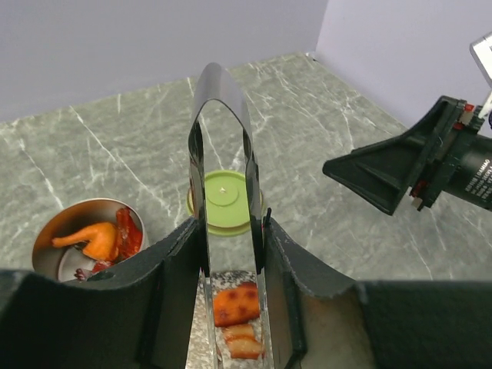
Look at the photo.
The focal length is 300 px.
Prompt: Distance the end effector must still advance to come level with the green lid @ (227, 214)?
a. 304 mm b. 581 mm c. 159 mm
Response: c. 159 mm

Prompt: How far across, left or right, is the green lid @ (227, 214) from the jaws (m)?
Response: left: 0.020 m

